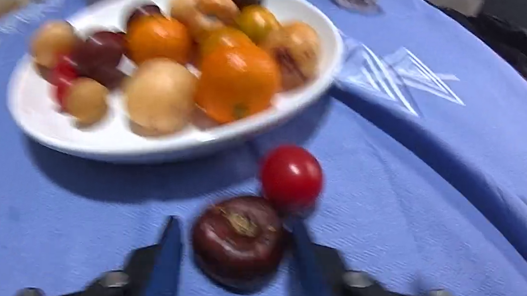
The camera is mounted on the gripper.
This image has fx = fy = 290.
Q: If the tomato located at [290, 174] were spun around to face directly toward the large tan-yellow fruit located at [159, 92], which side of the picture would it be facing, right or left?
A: left
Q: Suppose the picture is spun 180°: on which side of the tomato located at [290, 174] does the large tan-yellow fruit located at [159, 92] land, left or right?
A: right
